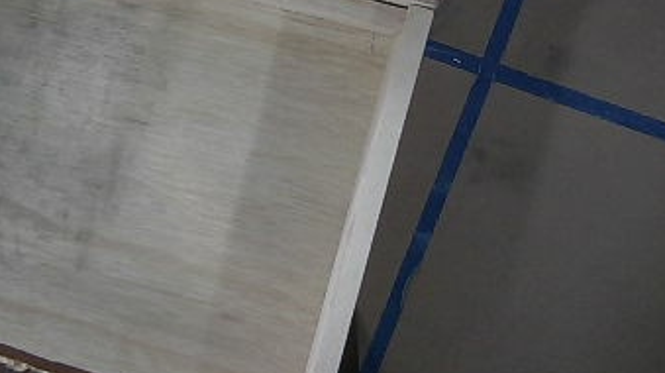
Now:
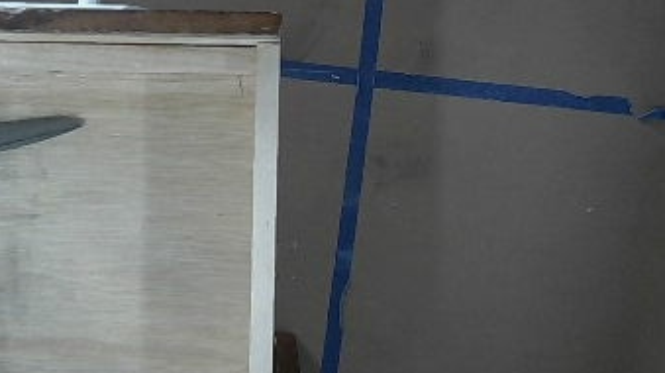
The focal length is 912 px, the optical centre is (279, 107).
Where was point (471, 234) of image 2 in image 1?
[554, 248]
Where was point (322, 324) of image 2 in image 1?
[383, 299]
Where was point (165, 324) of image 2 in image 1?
[247, 260]
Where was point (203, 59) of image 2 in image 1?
[351, 10]
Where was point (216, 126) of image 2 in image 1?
[342, 79]
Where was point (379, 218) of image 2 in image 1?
[465, 210]
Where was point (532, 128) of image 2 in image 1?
[642, 159]
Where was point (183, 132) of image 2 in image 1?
[308, 77]
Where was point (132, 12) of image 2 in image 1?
out of view
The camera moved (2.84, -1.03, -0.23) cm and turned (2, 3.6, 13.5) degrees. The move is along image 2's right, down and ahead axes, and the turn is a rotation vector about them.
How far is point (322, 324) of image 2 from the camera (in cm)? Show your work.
In image 1: (383, 299)
Lens distortion: small
Corrected for the turn = (383, 299) rotated by (-2, -3.6, -13.5) degrees = (372, 308)
Disparity in x = 372 - 322 = 50 px
Pixels from centre = 372 - 279 = 93 px
Depth = (focal length * move right - pixels from centre * move ahead) / disparity = (912 * 2.84 - 93 * (-0.23)) / 50 = (2590.08 - (-21.39)) / 50 = 2611.47 / 50 = 52.2 cm
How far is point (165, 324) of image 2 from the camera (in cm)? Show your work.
In image 1: (247, 260)
Lens distortion: small
Corrected for the turn = (247, 260) rotated by (-2, -3.6, -13.5) degrees = (230, 303)
Disparity in x = 230 - 165 = 65 px
Pixels from centre = 230 - 279 = -49 px
Depth = (focal length * move right - pixels from centre * move ahead) / disparity = (912 * 2.84 - (-49) * (-0.23)) / 65 = (2590.08 - 11.27) / 65 = 2578.81 / 65 = 39.7 cm
